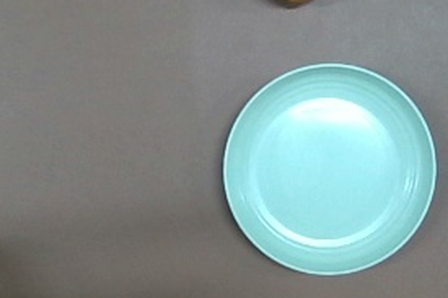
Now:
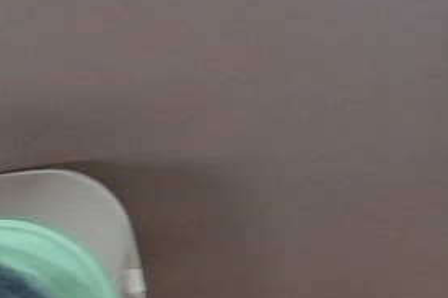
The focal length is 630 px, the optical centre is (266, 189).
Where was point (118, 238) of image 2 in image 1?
out of view
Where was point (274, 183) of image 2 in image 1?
[45, 264]
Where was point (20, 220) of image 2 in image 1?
out of view
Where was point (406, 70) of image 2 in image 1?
[154, 184]
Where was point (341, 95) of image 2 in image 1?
[101, 199]
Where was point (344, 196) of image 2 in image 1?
[102, 281]
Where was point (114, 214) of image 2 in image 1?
out of view
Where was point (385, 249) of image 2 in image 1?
out of view
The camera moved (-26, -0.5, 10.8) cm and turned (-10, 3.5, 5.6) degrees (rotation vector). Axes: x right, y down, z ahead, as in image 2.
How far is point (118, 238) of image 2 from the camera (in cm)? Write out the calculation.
Same point in image 1: out of view, so can't triangulate
Depth ≈ 43.1 cm
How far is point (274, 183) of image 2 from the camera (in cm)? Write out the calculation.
Same point in image 1: (45, 264)
Lens distortion: small
Without the rotation = (45, 264) rotated by (10, -3.5, -5.6) degrees = (6, 178)
Shift in x = 6 − 274 = -268 px
Pixels from centre = 6 − 266 = -260 px
Depth = (focal length × move right − pixels from centre × move ahead) / shift = (630 × (-26) − (-260) × 10.8) / (-268) = (-16380 − (-2808)) / (-268) = -13572 / (-268) = 50.6 cm
